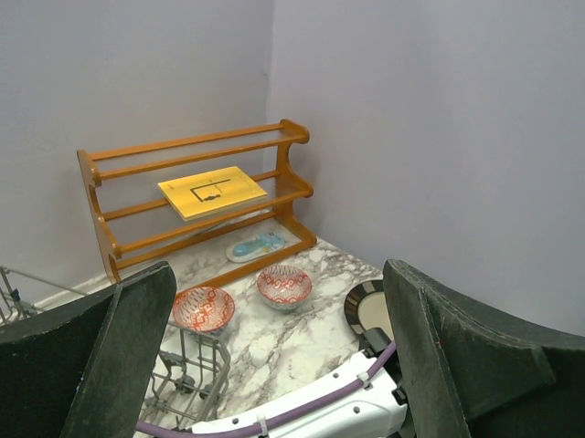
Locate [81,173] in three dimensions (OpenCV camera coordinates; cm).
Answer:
(-42.1, -9.9, 69.9)

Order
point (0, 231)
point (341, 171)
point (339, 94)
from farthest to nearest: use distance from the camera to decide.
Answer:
1. point (341, 171)
2. point (339, 94)
3. point (0, 231)

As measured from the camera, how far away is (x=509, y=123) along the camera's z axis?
0.666 meters

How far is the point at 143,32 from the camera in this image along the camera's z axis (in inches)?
26.88

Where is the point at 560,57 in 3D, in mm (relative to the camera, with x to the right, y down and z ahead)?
(437, -274, 585)

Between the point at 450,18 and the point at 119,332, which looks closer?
the point at 119,332

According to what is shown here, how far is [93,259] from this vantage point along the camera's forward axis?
79.9cm

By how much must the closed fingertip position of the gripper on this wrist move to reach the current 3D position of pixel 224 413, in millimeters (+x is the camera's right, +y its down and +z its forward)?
(-111, 295, 438)

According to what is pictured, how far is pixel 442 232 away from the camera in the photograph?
0.836 meters

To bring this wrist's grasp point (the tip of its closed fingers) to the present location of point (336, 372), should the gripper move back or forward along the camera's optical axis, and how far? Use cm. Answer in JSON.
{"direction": "forward", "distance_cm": 16.8}

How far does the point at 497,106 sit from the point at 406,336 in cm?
69.6

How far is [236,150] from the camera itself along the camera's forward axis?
0.775 metres

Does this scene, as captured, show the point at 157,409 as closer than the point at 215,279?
Yes

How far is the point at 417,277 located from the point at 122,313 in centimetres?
9.2

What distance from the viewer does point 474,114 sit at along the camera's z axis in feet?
2.293

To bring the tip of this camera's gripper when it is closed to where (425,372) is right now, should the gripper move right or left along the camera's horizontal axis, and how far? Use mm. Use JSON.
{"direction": "right", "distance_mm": 45}

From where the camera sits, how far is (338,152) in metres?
0.939

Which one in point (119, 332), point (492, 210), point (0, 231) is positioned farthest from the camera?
point (492, 210)

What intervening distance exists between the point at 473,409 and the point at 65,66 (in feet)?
2.473

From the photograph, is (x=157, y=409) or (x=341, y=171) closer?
(x=157, y=409)

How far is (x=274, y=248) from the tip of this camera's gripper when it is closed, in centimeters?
81.0

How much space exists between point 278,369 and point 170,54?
671 millimetres

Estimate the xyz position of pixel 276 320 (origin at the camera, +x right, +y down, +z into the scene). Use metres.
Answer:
(-0.041, 0.207, 0.765)

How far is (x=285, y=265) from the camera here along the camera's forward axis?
0.919 meters

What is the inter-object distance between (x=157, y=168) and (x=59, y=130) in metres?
0.181

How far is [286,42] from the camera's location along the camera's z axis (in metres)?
0.911

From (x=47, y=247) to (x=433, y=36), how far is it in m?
0.870
